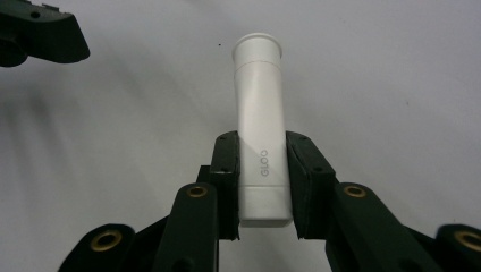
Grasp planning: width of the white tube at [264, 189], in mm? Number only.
16

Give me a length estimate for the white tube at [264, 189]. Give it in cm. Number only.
7.3

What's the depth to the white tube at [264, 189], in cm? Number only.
7.9

